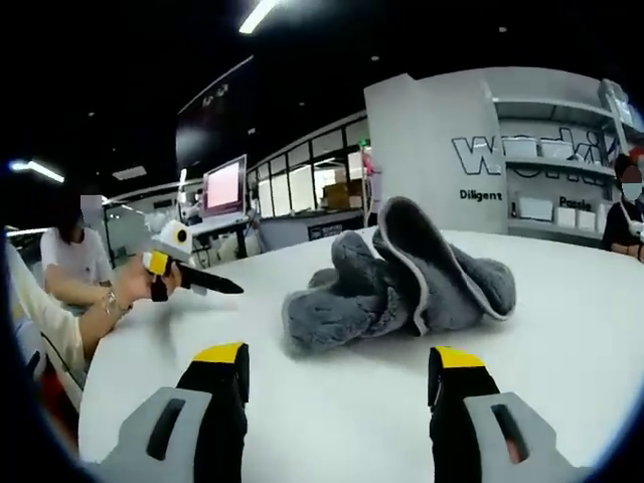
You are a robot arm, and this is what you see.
* **the towel at <403, 282> depth:** 0.193m
* **point <401, 421> depth from viewpoint:** 0.118m
* **point <173, 359> depth from viewpoint:** 0.184m
* **camera depth of point <357, 195>:** 3.029m
